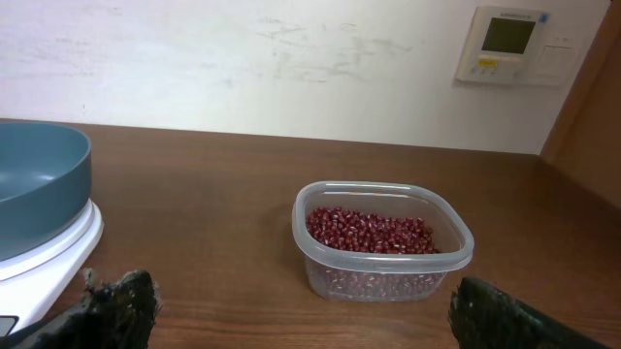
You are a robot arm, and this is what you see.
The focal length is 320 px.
At what distance from the camera does the spot at column 125, row 38 appear?
0.526 m

In this picture, how far from the camera is the spot at column 157, row 36?
0.527 m

distance from the spot at column 157, row 36 to the spot at column 58, row 269?
0.408 m

does the camera sit more than 0.3 m from the spot at column 243, row 160
True or false?
True

In this picture, how far from the camera is the spot at column 58, row 269?
0.270 m

